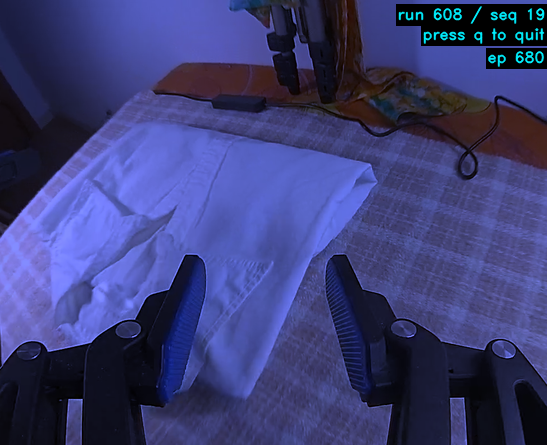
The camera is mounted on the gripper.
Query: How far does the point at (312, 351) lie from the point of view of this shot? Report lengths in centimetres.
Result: 20.6 cm
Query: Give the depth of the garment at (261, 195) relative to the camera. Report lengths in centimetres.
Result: 28.5 cm
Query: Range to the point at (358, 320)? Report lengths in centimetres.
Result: 8.2 cm
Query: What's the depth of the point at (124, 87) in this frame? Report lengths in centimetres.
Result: 72.8 cm
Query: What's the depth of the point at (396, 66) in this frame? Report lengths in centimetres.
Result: 34.4 cm
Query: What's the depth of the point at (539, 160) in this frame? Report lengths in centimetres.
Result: 23.1 cm
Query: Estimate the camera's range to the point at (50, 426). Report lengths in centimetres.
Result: 5.0 cm
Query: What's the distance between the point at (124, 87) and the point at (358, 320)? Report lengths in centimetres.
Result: 82.5 cm
